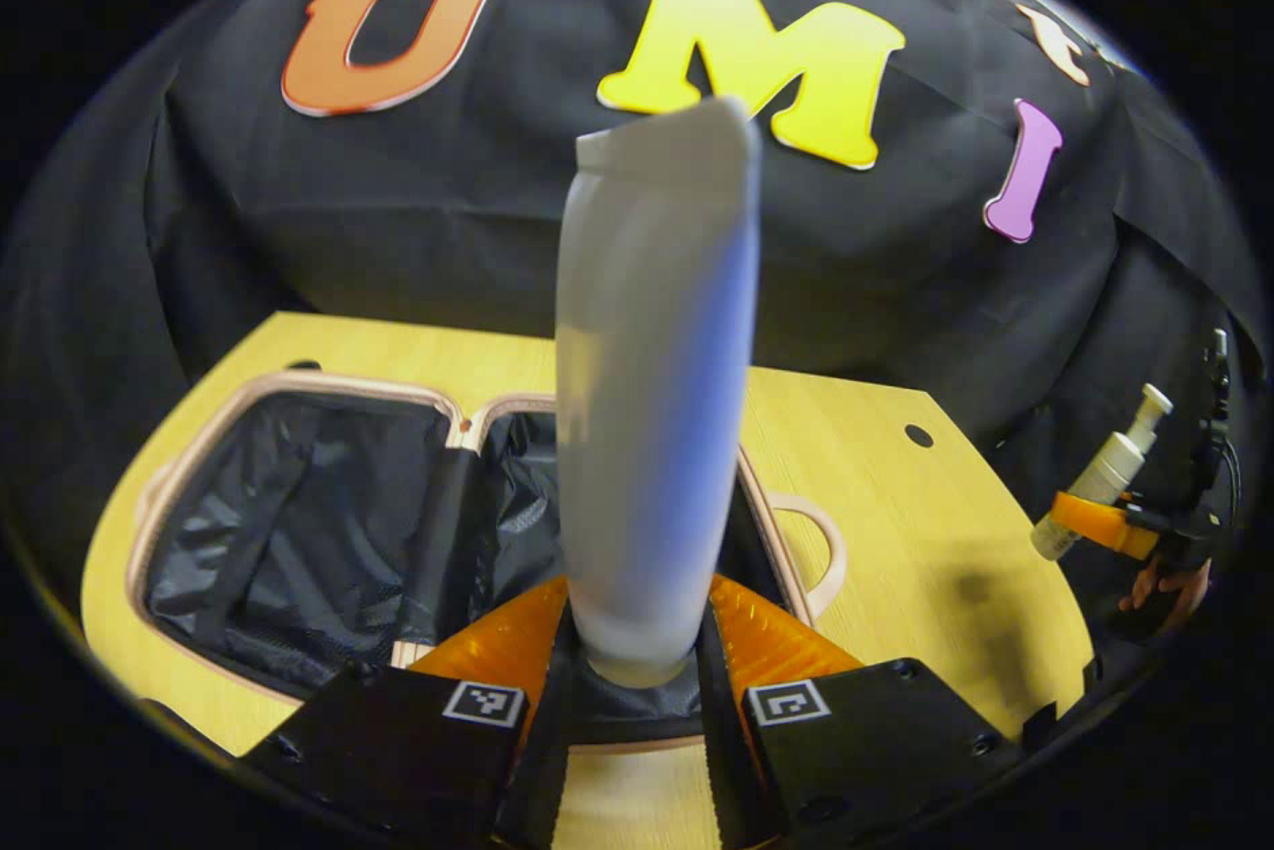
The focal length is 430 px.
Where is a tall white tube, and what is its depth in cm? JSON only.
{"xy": [655, 388], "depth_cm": 6.6}
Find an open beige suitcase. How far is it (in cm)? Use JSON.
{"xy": [323, 530], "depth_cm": 20.5}
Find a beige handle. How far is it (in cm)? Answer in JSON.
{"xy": [811, 551], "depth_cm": 34.8}
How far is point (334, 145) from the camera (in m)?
0.311
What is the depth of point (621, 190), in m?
0.062
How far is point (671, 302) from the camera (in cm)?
6.1
